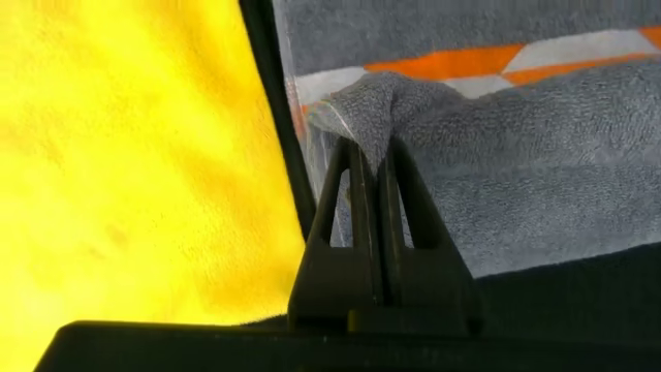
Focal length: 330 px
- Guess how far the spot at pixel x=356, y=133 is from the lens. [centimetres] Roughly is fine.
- Maybe 12 cm.
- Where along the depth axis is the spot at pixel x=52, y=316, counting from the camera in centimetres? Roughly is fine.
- It's 16 cm away.
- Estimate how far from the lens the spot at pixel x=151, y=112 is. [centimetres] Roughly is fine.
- The spot at pixel x=151, y=112 sits about 16 cm away.
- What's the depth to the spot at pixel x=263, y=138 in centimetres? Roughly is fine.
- Estimated at 17 cm.
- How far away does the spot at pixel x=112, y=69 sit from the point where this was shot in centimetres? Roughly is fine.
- Depth: 16 cm.
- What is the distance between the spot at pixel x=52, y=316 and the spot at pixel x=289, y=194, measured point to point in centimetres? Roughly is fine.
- Just about 13 cm.
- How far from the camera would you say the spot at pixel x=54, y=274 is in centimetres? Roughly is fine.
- The depth is 16 cm.
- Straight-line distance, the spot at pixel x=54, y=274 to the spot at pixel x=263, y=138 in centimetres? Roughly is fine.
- It's about 12 cm.
